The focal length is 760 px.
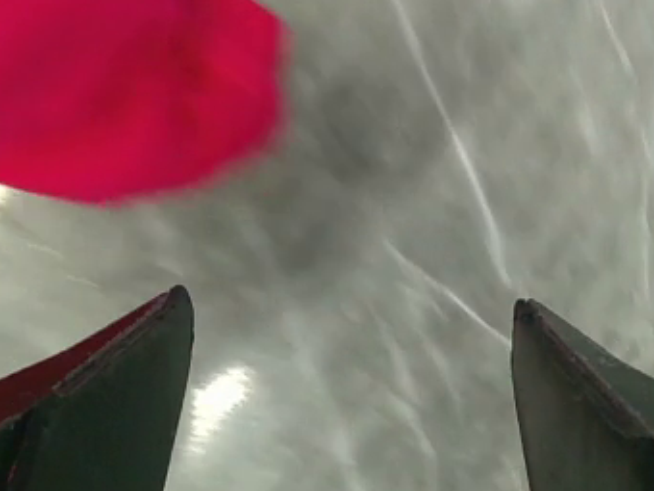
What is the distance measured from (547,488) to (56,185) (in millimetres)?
165

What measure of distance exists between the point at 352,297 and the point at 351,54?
0.270ft

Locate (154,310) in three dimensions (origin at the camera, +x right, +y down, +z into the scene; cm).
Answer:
(-3.0, 1.1, 13.5)

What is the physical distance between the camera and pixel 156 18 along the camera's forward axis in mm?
218

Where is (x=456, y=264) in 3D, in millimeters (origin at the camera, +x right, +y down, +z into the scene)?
(47, 7, 269)

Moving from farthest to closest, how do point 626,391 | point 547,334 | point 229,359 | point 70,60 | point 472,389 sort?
1. point 472,389
2. point 229,359
3. point 70,60
4. point 547,334
5. point 626,391

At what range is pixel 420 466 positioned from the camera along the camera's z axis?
0.27 meters

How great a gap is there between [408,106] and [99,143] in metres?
0.10

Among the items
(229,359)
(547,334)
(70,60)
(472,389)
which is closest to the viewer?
(547,334)

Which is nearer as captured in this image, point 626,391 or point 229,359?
point 626,391

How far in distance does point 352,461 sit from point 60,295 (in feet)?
0.37

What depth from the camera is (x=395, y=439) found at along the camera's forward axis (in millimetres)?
270

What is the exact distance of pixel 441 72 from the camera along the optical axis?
26.0 centimetres

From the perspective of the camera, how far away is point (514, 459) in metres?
0.28

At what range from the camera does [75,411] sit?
9.8cm

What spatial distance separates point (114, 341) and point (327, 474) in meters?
0.16

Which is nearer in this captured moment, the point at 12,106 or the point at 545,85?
the point at 12,106

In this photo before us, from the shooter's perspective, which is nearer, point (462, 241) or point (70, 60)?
point (70, 60)

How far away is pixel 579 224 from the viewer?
0.915ft

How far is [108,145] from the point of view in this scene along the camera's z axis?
0.22 meters

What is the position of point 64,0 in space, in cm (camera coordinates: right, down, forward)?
(-7.0, -6.6, 20.6)

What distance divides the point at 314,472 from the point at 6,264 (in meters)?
0.12

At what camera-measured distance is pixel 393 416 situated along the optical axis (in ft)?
0.88
